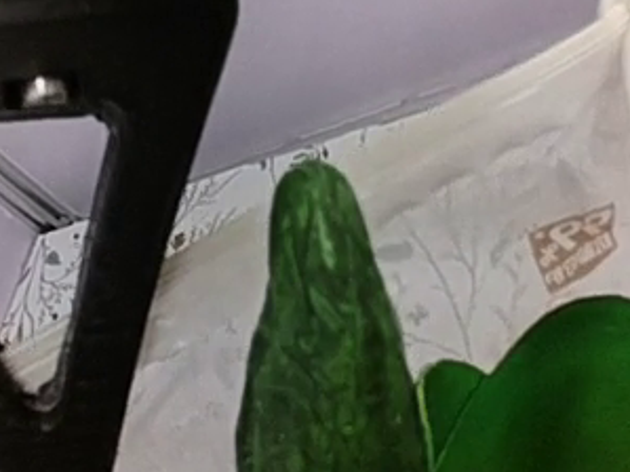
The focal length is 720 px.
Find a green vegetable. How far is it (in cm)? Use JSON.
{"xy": [331, 458], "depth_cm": 7.3}
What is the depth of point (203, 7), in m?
0.083
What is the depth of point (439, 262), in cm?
39.1
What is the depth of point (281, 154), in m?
0.533
